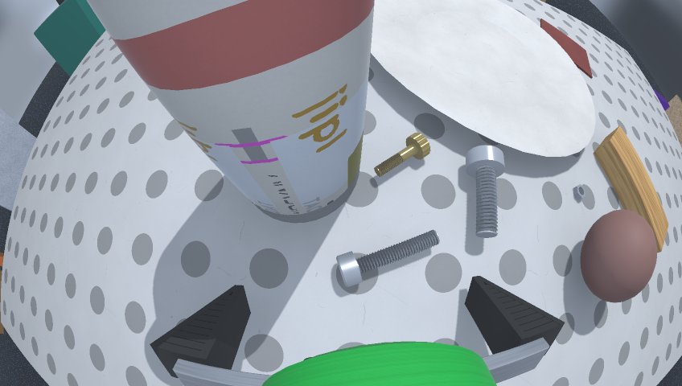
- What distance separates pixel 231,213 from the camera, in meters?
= 0.131
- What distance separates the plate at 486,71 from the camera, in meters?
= 0.165
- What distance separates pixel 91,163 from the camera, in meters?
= 0.150
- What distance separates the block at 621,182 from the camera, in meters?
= 0.121
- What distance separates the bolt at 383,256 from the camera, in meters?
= 0.112
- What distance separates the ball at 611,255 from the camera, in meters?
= 0.077
